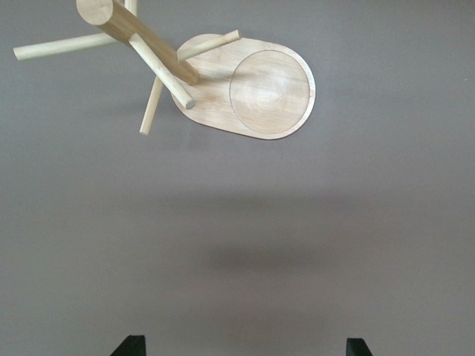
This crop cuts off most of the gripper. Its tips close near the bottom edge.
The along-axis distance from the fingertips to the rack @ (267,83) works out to 358 millimetres.
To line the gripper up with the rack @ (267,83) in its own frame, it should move 8 millimetres to the right and 225 millimetres up.
